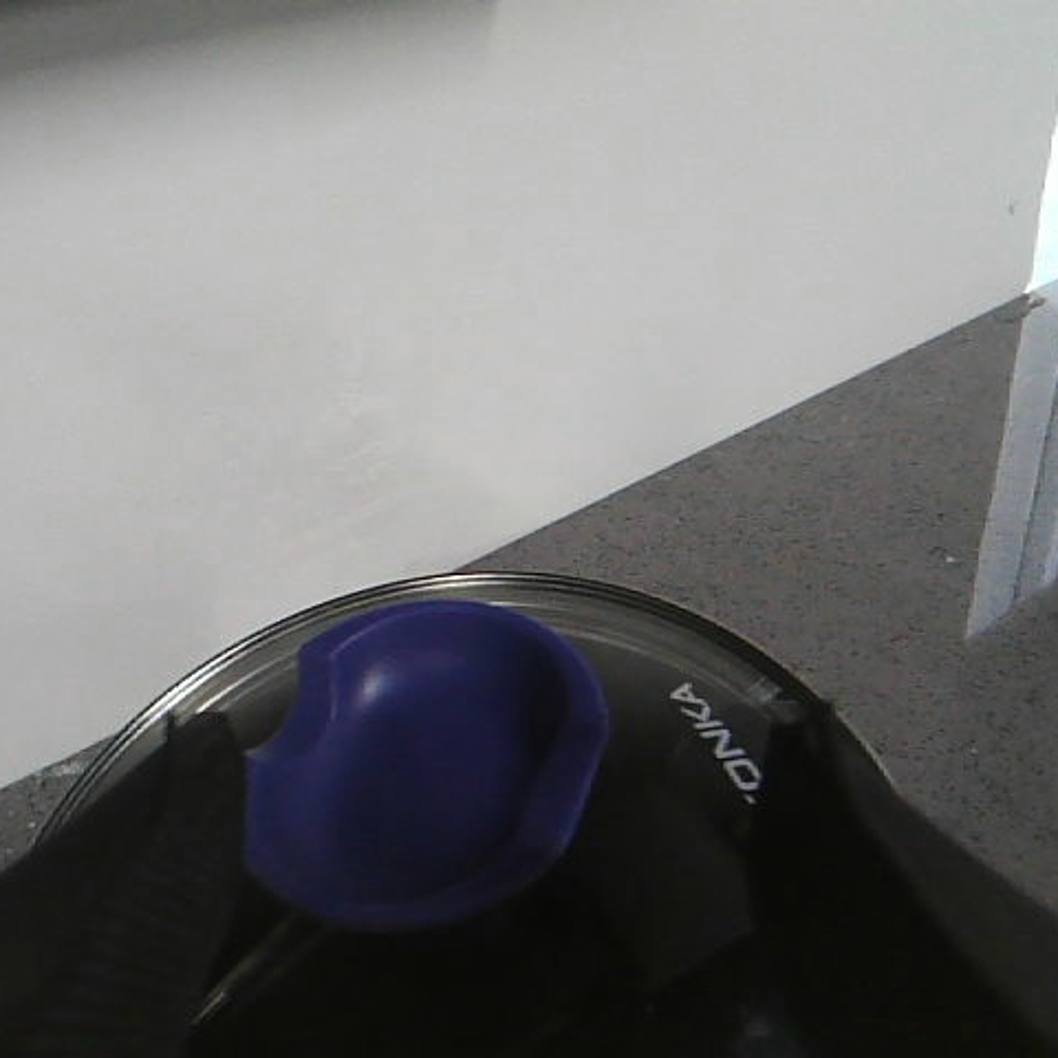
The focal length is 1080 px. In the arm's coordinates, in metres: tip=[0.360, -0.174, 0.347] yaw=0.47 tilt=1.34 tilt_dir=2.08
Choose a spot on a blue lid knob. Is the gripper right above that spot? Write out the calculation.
Blue lid knob: pixel (422, 783)
Going straight down, the gripper lands: below the picture
Offset right in the picture ≈ -0.017 m
Offset up in the picture ≈ 0.037 m
Picture right, in the arm's axes = (cos(yaw), sin(yaw)) = (cos(0.47), sin(0.47)) = (0.892, 0.453)
Picture up, in the arm's axes = (-sin(yaw), cos(yaw)) = (-0.453, 0.892)
Move = offset right × picture right + offset up × picture up = -0.017 × (0.892, 0.453) + 0.037 × (-0.453, 0.892) = (-0.032, 0.025) m
Target = tip + move = (0.360, -0.174) + (-0.032, 0.025) = (0.328, -0.149) m
Distance to move = √((-0.032)² + 0.025²) = 0.041 m
Lined up (within 0.02 m)? 0.041 ≥ 0.02, so no
